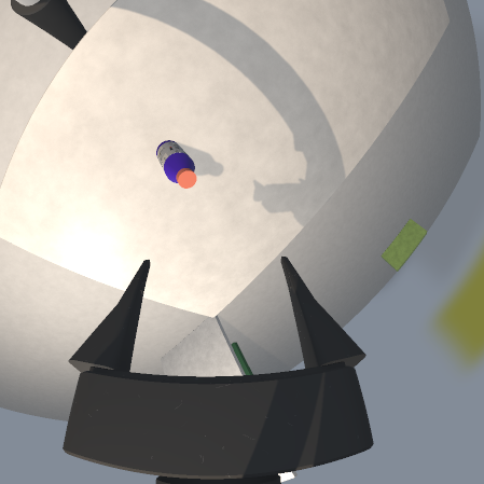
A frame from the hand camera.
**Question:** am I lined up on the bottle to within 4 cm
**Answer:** No

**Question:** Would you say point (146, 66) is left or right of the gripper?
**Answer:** Left

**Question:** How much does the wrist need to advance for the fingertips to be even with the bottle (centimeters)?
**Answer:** 26.1 cm

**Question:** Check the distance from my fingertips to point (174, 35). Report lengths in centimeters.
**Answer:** 44.7 cm

